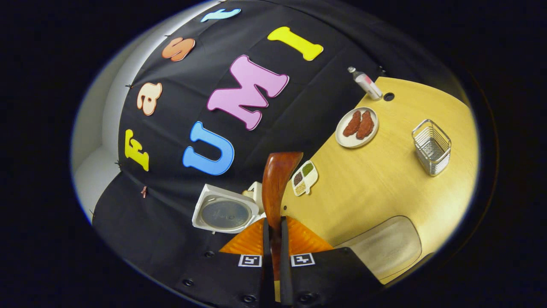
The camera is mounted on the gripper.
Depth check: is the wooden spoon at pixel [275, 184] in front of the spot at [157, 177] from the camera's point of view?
Yes.

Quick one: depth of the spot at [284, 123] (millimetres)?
660 millimetres.

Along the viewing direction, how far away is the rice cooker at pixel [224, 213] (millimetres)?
442 millimetres.

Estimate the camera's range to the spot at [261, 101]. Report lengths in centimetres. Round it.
60 centimetres.

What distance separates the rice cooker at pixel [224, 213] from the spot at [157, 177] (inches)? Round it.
29 inches.

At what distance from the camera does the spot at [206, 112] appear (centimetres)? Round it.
60 centimetres.

